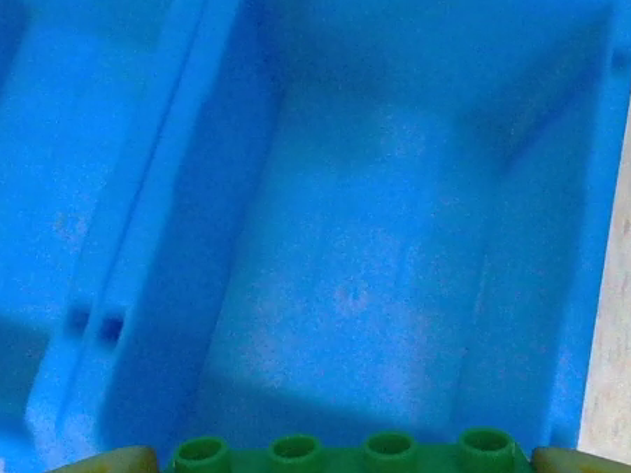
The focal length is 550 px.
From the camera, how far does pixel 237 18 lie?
20.2cm

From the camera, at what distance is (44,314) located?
11.02 inches

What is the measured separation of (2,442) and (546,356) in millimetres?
209

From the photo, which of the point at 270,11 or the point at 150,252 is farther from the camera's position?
the point at 270,11

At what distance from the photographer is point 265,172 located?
296 mm

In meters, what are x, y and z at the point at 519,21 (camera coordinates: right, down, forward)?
(0.083, -0.087, 0.224)

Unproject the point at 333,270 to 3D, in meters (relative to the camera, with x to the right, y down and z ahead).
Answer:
(0.010, 0.018, 0.282)

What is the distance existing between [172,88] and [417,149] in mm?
150

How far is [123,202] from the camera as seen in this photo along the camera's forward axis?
0.179m

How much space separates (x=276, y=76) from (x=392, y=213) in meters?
0.090

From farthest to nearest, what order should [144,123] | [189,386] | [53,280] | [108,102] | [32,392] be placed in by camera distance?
1. [108,102]
2. [53,280]
3. [189,386]
4. [144,123]
5. [32,392]

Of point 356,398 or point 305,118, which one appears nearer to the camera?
point 356,398

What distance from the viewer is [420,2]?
0.230 meters

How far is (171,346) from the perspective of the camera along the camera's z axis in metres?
0.214

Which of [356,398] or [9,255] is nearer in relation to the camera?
[356,398]

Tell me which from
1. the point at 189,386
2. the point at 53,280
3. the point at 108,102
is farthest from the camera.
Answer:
the point at 108,102

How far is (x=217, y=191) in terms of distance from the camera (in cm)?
22.8

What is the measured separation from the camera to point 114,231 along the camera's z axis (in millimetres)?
177

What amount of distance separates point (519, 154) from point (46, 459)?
0.240 meters

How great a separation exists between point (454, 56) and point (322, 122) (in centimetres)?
7.9

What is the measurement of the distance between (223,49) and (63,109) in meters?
0.154

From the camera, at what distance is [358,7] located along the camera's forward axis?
24.1cm

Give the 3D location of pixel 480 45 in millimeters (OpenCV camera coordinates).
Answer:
(73, -84, 244)
